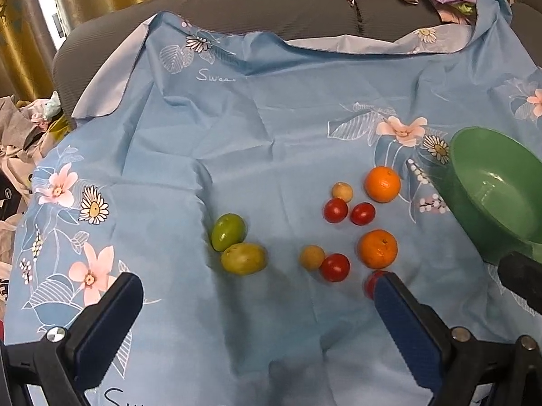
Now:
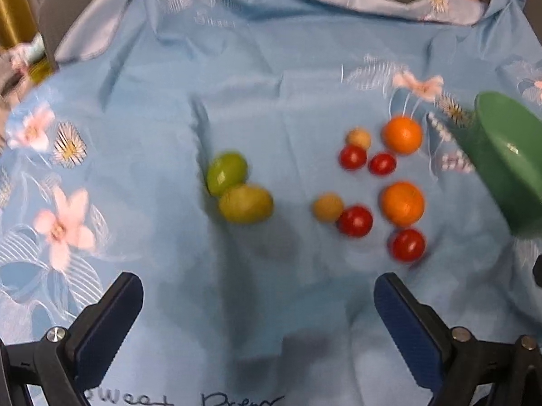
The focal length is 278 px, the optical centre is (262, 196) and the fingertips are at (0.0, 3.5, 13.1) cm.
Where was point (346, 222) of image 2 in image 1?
[326, 270]
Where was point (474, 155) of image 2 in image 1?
[450, 196]
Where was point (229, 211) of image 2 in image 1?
[230, 265]
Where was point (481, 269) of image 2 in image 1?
[455, 300]
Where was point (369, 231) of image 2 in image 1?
[346, 276]
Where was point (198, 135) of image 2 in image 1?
[202, 198]
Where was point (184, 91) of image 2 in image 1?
[190, 157]
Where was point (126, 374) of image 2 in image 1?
[149, 393]
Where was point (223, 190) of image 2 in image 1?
[225, 247]
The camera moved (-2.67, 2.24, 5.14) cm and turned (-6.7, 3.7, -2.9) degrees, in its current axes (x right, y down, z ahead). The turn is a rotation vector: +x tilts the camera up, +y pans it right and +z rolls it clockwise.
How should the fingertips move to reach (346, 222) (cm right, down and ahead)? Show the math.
In image 1: (326, 270)
Lens distortion: small
With the camera's turn undone = (326, 270) rotated by (6.7, -3.7, 2.9) degrees = (303, 238)
Parallax in x = 303 − 346 = -43 px
Pixels from centre = 303 − 262 = 41 px
Depth = (focal length × move right − pixels from centre × move ahead) / parallax = (278 × (-2.67) − 41 × 5.14) / (-43) = (-742.26 − 210.74) / (-43) = -953 / (-43) = 22.2 cm
Right of the camera ≈ 6.9 cm
Down from the camera ≈ 2.2 cm
Offset = (right, down, depth) − fingertips = (6.9, 2.2, 22.2) − (0.0, 3.5, 13.1) = (6.9, -1.3, 9.1) cm
Would closing now pinch that exact spot? no
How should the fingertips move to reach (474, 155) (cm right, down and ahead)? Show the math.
In image 1: (450, 196)
Lens distortion: too large to triangulate
Depth ≈ 23.5 cm
Right of the camera ≈ 23.1 cm
Down from the camera ≈ -4.4 cm
Offset = (right, down, depth) − fingertips = (23.1, -4.4, 23.5) − (0.0, 3.5, 13.1) = (23.1, -7.9, 10.4) cm
Would closing now pinch that exact spot? no
